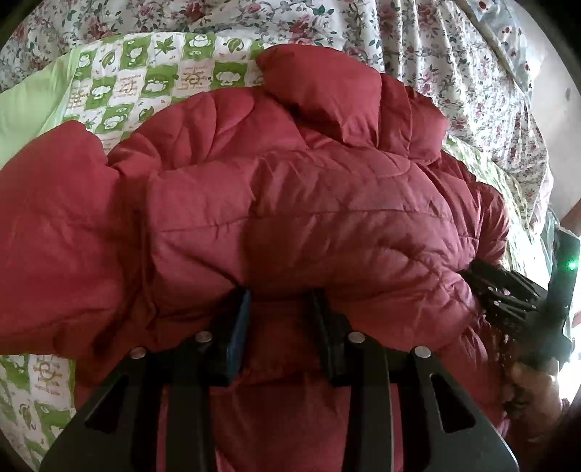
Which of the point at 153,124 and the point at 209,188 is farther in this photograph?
the point at 153,124

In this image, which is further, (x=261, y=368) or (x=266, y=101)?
(x=266, y=101)

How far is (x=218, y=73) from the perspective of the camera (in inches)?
7.76

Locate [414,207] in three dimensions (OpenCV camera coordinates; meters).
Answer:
(0.086, -0.019, 0.124)

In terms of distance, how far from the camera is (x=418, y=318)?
0.105 metres

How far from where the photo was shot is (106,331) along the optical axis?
3.13 inches

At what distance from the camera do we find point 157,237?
0.088m

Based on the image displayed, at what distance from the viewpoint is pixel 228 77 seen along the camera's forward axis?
202mm

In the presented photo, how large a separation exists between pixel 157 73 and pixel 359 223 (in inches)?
10.37

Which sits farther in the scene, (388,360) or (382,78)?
(382,78)

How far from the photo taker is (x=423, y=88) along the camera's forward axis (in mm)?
260

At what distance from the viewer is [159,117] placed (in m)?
0.142

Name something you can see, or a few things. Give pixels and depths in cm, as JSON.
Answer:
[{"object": "dark red puffer jacket", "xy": [290, 203], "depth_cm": 10.7}]

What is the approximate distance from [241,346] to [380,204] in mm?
102

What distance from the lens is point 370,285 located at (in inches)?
4.40

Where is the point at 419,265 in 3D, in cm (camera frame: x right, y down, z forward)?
(8.6, 1.7, 11.8)

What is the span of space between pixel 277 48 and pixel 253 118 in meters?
0.090
